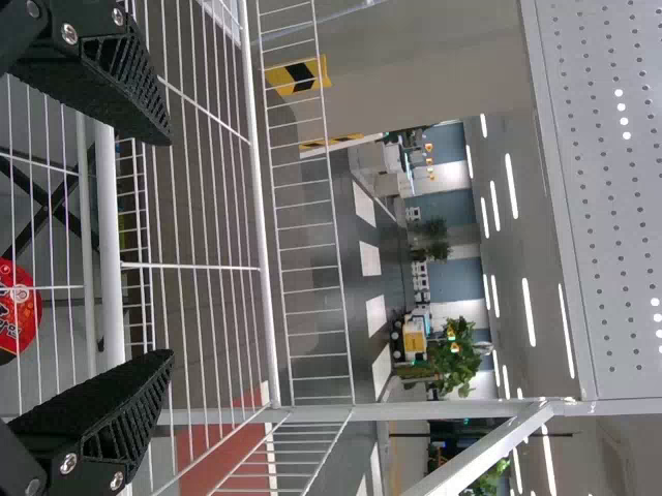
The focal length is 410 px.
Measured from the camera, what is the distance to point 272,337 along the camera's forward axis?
0.513 metres

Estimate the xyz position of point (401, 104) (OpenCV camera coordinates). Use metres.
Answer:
(0.319, -0.681, 1.961)

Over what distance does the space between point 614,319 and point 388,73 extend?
145.3 cm

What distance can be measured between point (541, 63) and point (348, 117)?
1.667m

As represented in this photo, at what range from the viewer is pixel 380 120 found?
2126mm

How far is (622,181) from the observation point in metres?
0.429

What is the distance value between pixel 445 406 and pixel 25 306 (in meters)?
0.557

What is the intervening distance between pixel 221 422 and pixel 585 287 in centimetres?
45.7

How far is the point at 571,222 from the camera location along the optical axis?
0.436 meters

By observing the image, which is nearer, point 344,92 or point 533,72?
point 533,72

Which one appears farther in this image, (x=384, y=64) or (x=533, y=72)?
(x=384, y=64)

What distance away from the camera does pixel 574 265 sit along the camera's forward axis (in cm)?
43.3

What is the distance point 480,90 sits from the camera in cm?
189.5

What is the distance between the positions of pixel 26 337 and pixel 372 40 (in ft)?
4.896

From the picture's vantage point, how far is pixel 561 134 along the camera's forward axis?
1.458ft

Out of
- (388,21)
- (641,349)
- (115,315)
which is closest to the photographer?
(115,315)

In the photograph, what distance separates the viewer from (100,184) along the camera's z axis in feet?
0.913

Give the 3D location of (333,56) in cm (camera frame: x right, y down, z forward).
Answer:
(-0.8, -75.4, 161.2)

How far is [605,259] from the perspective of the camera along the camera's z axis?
42.7cm

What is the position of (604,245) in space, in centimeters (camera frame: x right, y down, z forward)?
(28.5, 0.0, 42.8)

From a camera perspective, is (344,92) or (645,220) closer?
(645,220)

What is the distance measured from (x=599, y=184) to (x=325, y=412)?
40.2 centimetres

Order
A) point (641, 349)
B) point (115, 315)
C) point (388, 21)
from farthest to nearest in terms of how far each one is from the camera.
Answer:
1. point (388, 21)
2. point (641, 349)
3. point (115, 315)
